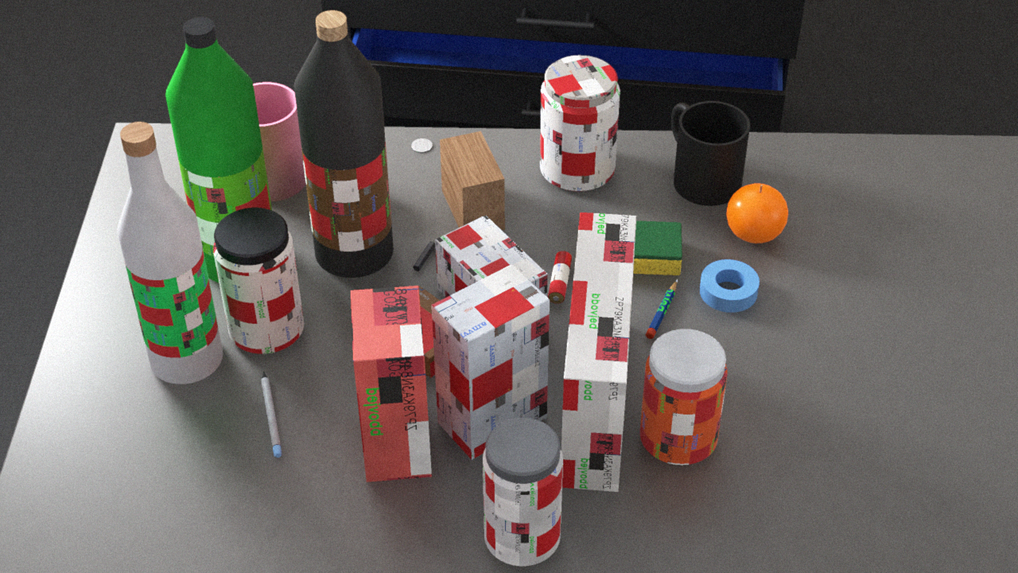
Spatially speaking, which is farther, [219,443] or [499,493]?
[219,443]

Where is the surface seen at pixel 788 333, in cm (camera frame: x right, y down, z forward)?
(29.7, 4.9, 163.4)

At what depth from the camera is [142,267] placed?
57.89 inches

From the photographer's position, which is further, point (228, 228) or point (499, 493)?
point (228, 228)

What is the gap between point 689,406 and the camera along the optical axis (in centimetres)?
143.9

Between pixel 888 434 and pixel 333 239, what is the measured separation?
613 mm

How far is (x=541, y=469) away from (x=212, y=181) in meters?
0.494

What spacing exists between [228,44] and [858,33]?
1265mm

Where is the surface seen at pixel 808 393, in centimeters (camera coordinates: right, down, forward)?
(30.6, 10.9, 157.4)

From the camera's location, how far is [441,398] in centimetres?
151.0

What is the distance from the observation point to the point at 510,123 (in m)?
2.686

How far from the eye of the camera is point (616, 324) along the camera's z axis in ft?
4.673

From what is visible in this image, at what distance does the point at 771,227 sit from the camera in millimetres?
1695

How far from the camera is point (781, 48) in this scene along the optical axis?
2.413 m

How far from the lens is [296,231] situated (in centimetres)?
174.9

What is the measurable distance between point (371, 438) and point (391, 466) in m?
0.048

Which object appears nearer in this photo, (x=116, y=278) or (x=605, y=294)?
(x=605, y=294)
